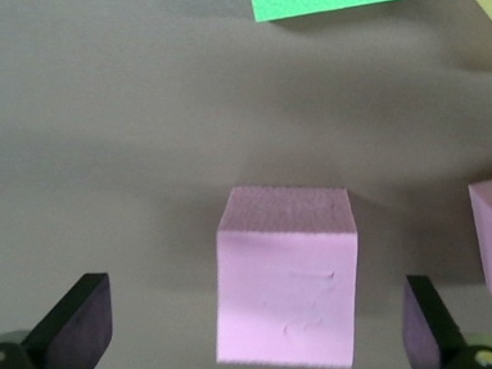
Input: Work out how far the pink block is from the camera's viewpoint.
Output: Roughly 21.0 cm.
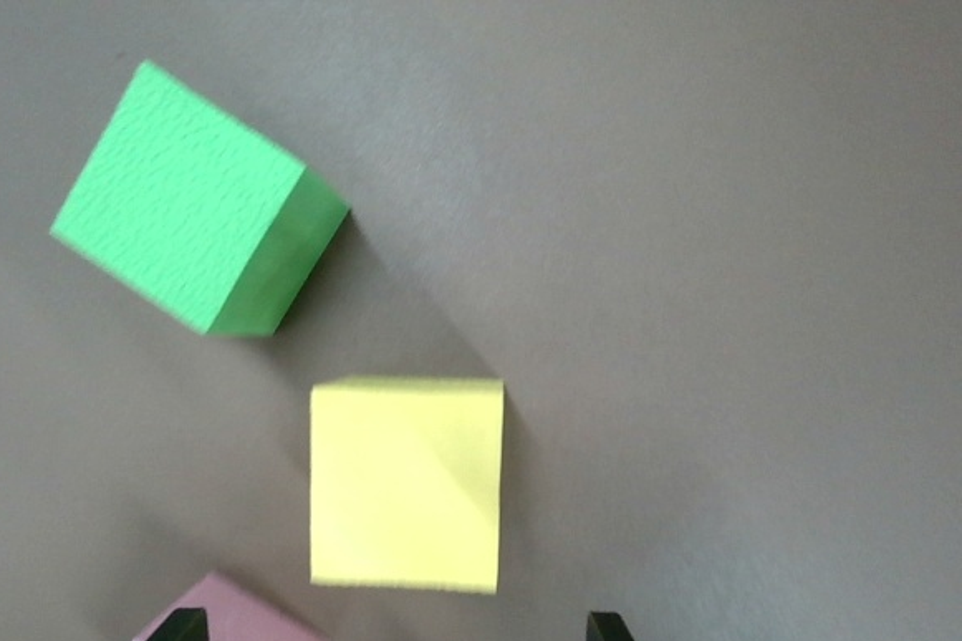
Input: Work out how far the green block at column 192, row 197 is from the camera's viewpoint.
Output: Roughly 19.4 cm.
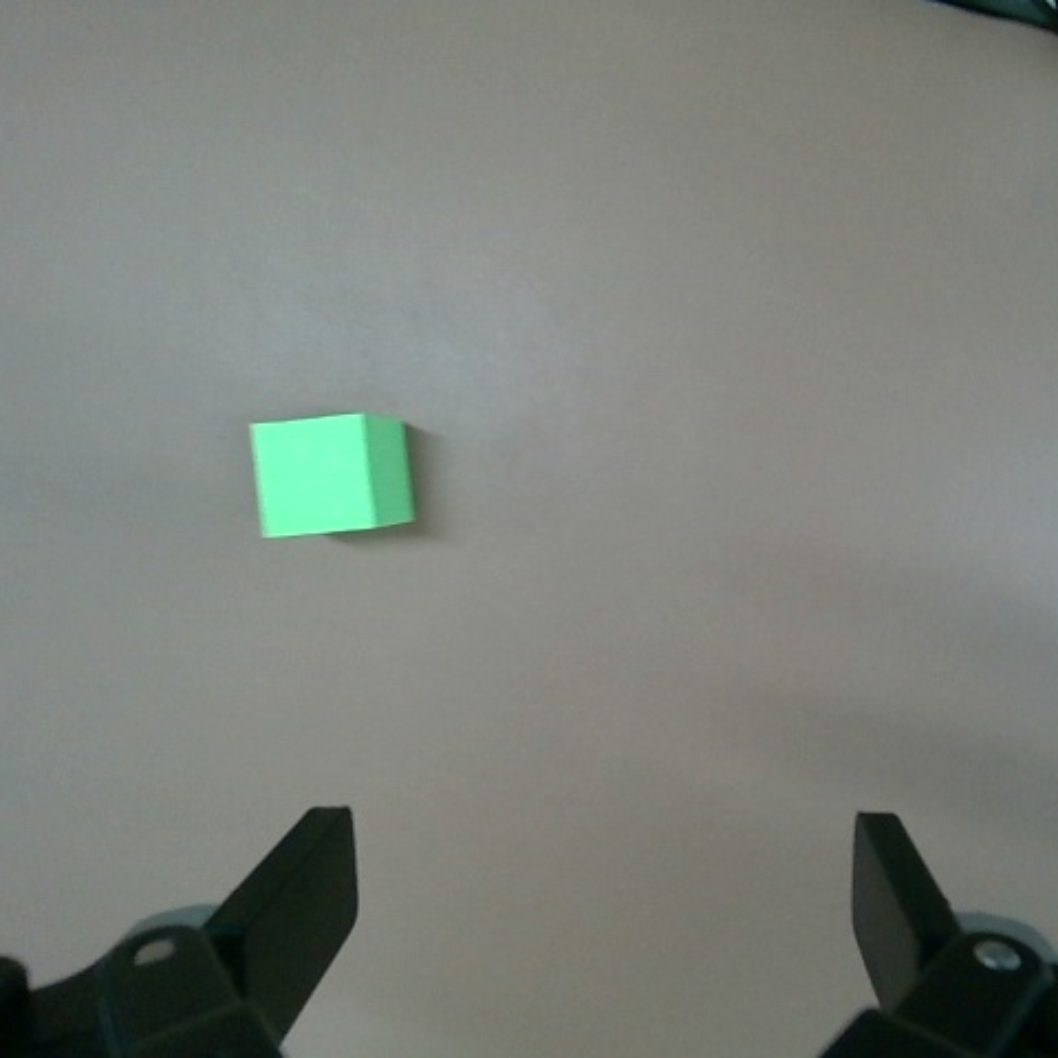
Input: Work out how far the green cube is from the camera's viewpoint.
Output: Roughly 44.5 cm.
